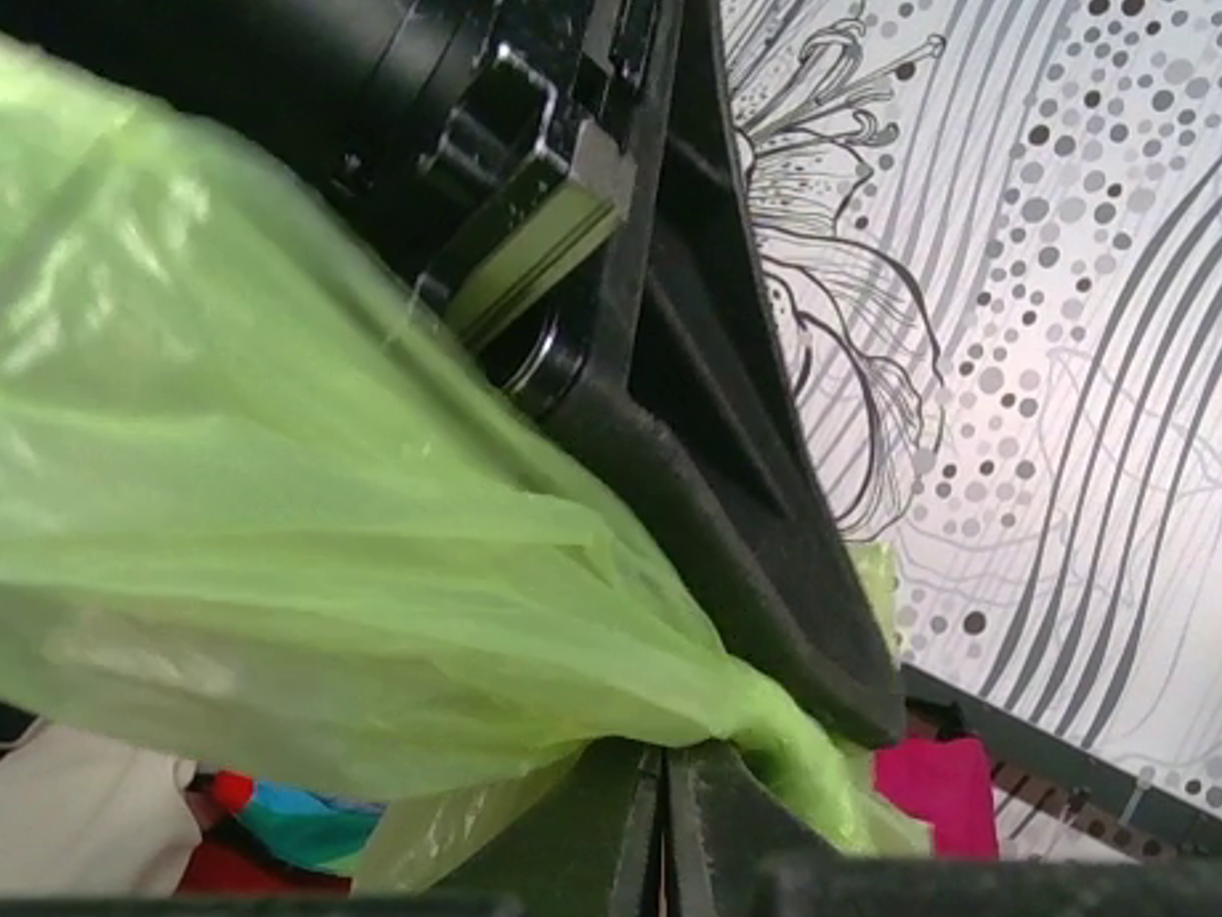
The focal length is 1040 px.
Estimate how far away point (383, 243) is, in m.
0.105
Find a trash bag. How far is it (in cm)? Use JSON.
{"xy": [158, 469], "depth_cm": 8.8}
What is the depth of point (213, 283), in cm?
9.0
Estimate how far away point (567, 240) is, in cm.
10.6
